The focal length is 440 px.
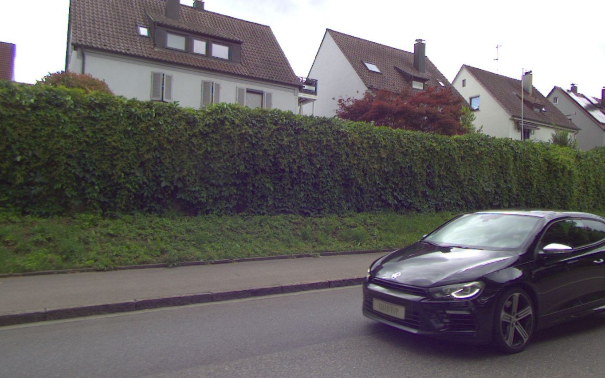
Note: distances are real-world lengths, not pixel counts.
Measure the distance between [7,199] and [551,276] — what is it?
404 inches

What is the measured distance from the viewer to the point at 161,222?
1024 cm

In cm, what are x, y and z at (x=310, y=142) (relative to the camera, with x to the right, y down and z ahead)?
(23, -133, 1315)

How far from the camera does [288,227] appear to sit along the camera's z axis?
38.2 feet

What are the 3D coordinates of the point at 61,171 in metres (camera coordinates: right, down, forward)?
(-5.53, -0.39, 9.97)

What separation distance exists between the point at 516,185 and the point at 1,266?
58.3ft

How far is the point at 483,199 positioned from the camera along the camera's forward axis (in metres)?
16.9

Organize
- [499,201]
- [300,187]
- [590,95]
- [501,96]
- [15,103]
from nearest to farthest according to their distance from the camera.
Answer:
[15,103] → [300,187] → [499,201] → [501,96] → [590,95]

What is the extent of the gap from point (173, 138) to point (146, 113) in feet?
2.81

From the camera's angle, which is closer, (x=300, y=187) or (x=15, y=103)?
(x=15, y=103)

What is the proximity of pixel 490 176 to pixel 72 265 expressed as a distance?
15066 millimetres

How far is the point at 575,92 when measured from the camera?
160 feet

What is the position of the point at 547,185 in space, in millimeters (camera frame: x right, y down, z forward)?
(10498, -168, 18795)

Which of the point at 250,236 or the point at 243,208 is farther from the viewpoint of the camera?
the point at 243,208

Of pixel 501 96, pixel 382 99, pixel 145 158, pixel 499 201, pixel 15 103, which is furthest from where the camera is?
pixel 501 96

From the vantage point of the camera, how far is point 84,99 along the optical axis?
10208 mm

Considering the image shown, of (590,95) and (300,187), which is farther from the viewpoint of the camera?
(590,95)

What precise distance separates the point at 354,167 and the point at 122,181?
6880 millimetres

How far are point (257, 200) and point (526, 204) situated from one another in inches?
496

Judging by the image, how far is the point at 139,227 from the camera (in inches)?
381

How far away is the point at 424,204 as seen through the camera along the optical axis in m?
15.4

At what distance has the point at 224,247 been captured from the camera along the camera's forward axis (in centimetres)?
974

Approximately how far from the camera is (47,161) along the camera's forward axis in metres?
9.89
